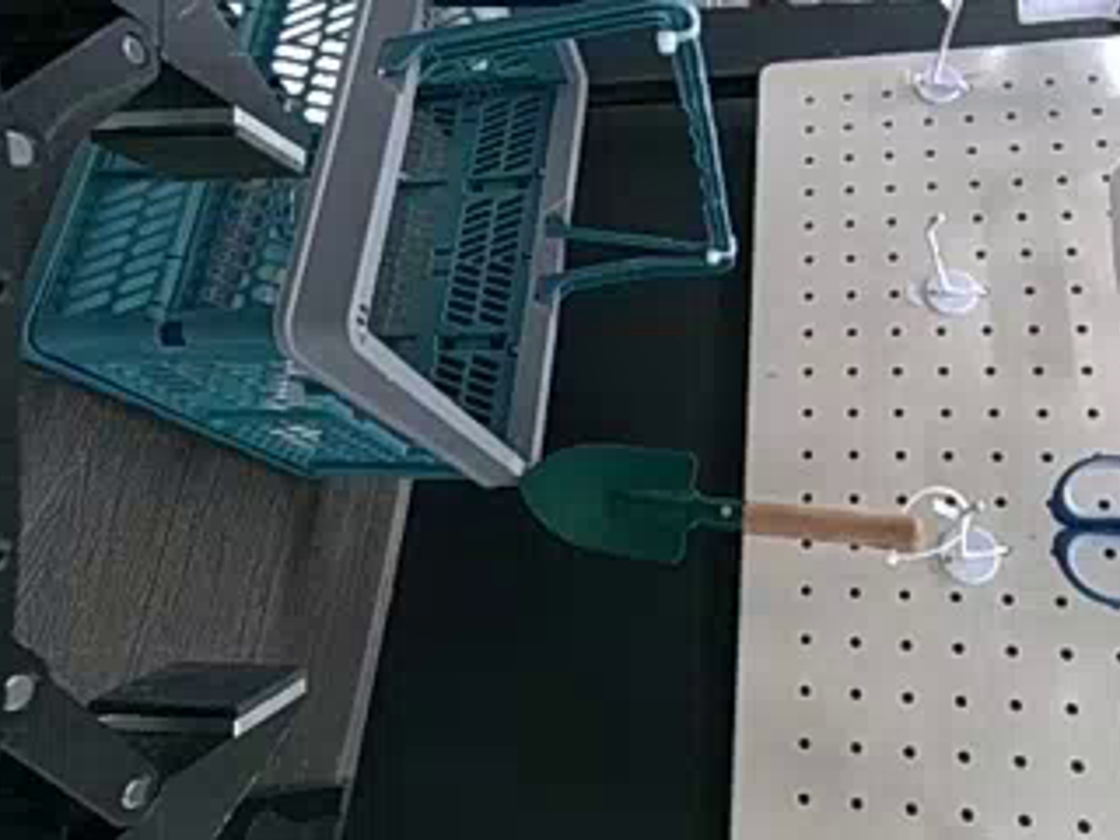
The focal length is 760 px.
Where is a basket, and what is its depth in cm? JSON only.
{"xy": [362, 365], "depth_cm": 28.2}
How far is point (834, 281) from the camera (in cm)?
53.5
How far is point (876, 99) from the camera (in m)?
0.582
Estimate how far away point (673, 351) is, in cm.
56.7
